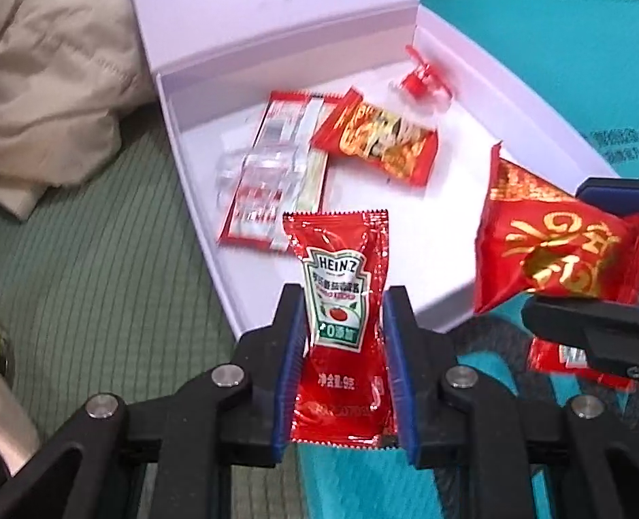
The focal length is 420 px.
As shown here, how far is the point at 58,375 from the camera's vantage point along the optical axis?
220mm

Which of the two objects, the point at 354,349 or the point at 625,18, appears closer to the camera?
the point at 354,349

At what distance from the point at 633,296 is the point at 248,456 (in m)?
0.149

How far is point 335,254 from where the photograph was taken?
126 millimetres

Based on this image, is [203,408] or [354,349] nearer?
[203,408]

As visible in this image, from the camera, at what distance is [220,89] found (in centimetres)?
28.4

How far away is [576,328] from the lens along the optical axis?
135mm

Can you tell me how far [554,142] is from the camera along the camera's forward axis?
23.1 centimetres

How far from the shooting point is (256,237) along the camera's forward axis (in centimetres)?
24.5

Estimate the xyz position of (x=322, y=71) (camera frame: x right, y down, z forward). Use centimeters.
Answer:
(0.1, -14.9, 31.0)

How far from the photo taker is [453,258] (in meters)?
0.242

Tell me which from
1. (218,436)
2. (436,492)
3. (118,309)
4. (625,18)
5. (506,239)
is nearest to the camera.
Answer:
(218,436)

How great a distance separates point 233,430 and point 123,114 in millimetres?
307

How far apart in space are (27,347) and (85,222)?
102 mm

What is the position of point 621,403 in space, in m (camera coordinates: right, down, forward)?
(0.172, 0.094, 0.190)

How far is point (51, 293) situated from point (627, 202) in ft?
1.123

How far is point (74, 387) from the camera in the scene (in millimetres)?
217
